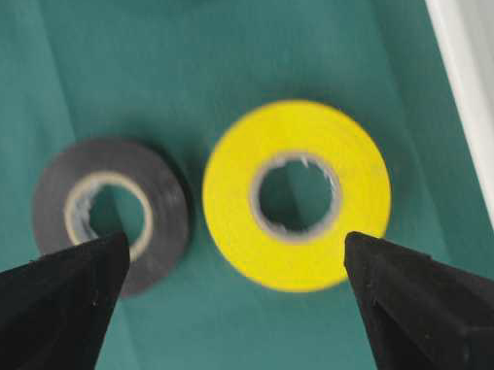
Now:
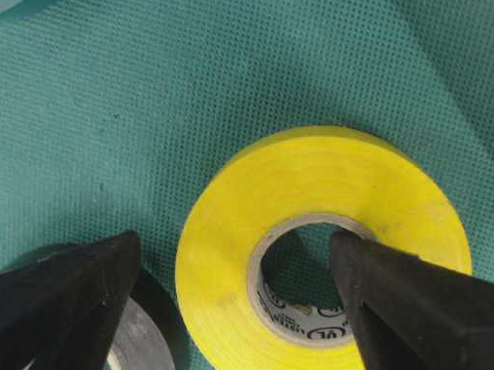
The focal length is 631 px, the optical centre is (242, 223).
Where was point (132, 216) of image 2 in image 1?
[186, 130]
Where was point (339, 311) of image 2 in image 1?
[299, 229]
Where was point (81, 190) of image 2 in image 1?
[159, 105]
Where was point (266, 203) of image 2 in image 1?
[278, 135]
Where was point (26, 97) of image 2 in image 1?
[146, 37]
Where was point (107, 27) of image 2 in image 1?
[211, 10]
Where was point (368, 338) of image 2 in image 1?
on the gripper
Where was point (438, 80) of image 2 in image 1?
[395, 98]
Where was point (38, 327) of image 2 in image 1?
on the gripper
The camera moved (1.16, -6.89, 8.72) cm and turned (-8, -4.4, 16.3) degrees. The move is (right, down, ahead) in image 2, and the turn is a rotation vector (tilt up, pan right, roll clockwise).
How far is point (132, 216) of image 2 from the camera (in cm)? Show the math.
Match in image 1: (186, 130)
Lens distortion: small
Corrected for the turn = (186, 130) rotated by (8, 4.4, -16.3) degrees = (196, 53)
Shift in y = 53 - 216 = -163 px
Pixels from centre = 53 - 223 = -170 px
Depth = (focal length · move down - pixels from centre · move ahead) / shift = (631 · (-6.89) - (-170) · 8.72) / (-163) = (-4347.59 - (-1482.4)) / (-163) = -2865.19 / (-163) = 17.6 cm
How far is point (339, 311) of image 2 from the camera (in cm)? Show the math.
Match in image 1: (299, 229)
Lens distortion: small
Corrected for the turn = (299, 229) rotated by (8, 4.4, -16.3) degrees = (335, 118)
Shift in y = 118 - 311 = -193 px
Pixels from centre = 118 - 223 = -105 px
Depth = (focal length · move down - pixels from centre · move ahead) / shift = (631 · (-6.89) - (-105) · 8.72) / (-193) = (-4347.59 - (-915.6)) / (-193) = -3431.99 / (-193) = 17.8 cm
